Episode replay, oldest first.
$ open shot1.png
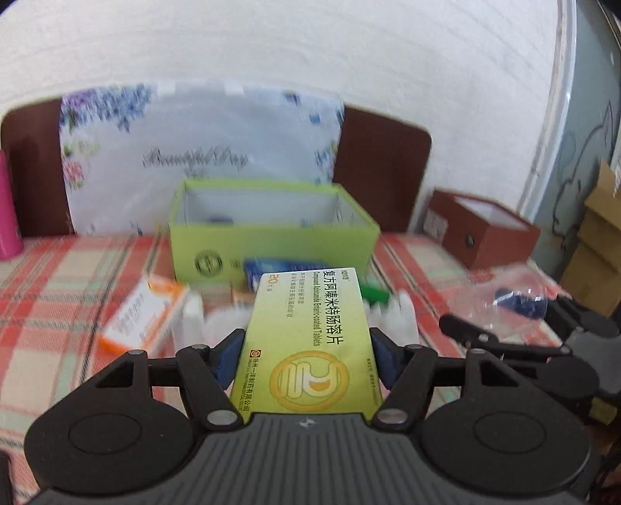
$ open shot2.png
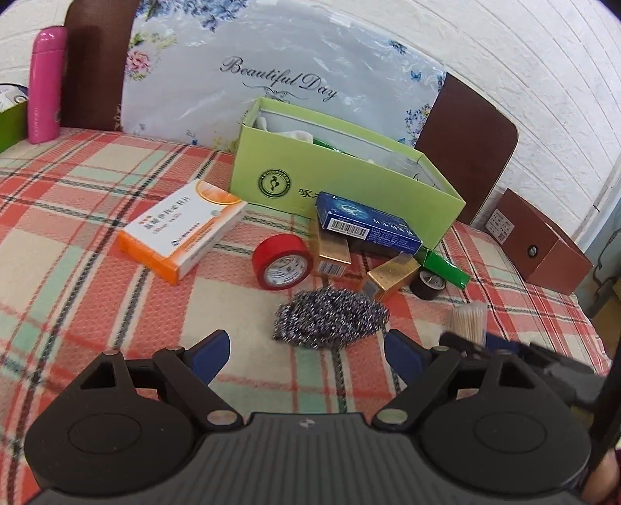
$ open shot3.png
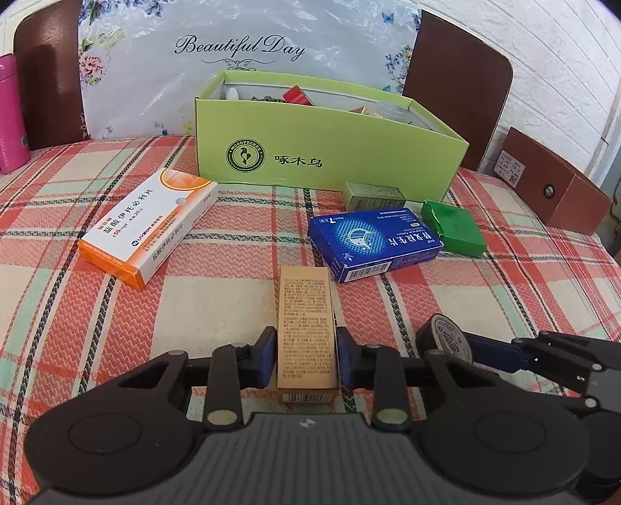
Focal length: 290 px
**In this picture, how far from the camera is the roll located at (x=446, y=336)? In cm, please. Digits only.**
16.3

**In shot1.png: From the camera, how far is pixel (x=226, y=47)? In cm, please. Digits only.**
34.6

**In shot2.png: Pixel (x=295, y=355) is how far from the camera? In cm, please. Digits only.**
19.7

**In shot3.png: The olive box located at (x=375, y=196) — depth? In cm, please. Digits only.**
26.1

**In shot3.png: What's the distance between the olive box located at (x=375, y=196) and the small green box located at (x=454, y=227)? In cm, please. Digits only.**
9.0

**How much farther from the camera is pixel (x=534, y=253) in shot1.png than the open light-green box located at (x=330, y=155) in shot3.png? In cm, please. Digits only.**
62.8

